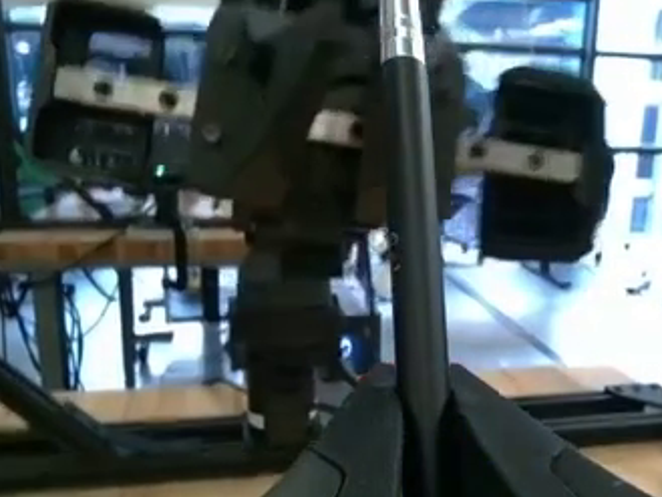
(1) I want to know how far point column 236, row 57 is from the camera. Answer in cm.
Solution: 19.6 cm
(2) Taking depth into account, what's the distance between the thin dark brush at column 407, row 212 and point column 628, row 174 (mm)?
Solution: 5168 mm
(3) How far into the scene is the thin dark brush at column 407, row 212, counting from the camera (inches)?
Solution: 3.9 in
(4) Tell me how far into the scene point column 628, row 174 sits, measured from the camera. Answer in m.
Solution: 4.747 m
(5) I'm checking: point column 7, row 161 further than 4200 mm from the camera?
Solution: no
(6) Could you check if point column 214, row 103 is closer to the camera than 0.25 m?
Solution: yes
